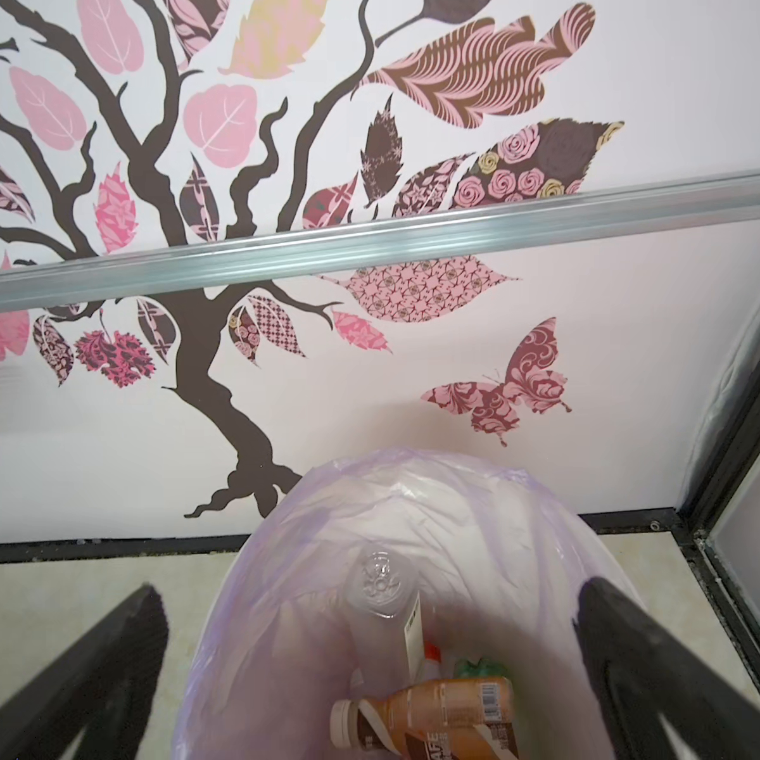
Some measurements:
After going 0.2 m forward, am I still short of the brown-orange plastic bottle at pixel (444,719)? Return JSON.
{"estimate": false}

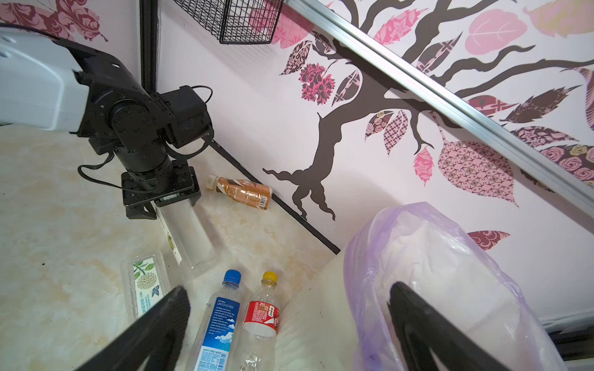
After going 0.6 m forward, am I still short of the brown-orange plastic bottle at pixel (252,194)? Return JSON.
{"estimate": false}

